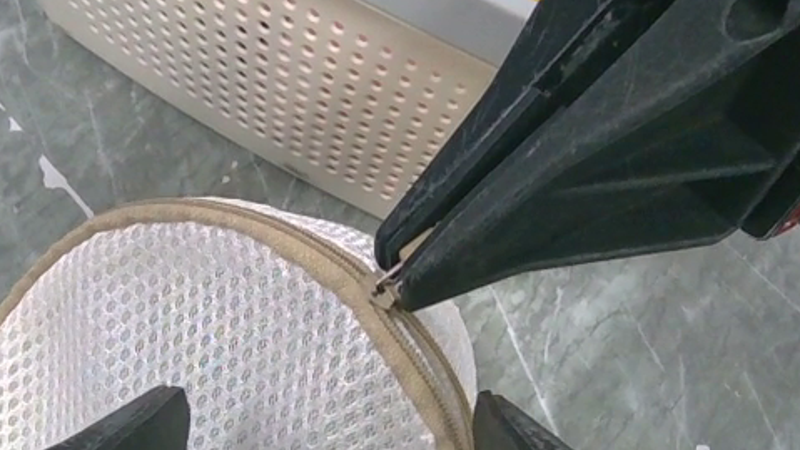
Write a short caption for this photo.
Black gripper pinching a mesh bag's zipper pull
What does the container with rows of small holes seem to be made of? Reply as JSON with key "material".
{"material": "plastic"}
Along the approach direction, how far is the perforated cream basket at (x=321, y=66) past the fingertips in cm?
18.8
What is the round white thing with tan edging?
It is a mesh bag with a zipper, like a laundry bag.
